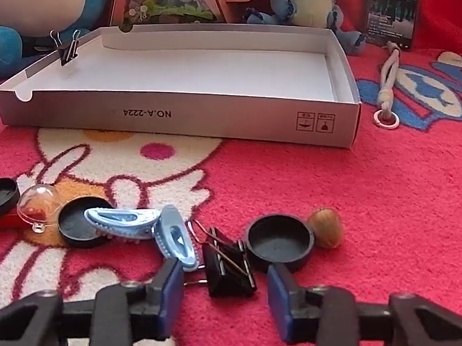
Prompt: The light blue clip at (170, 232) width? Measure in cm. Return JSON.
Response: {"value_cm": 1.7}

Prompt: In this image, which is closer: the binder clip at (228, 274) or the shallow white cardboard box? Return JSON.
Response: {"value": "binder clip"}

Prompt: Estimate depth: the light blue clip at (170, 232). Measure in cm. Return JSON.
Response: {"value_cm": 19.3}

